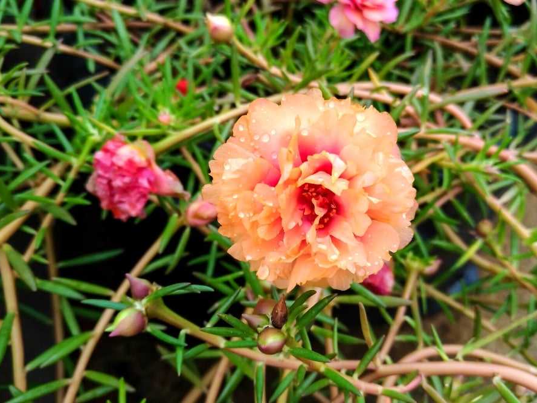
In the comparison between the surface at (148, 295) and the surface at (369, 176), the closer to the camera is the surface at (369, 176).
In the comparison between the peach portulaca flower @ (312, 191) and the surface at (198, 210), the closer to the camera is the peach portulaca flower @ (312, 191).
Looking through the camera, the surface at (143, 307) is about 16.8 cm away.
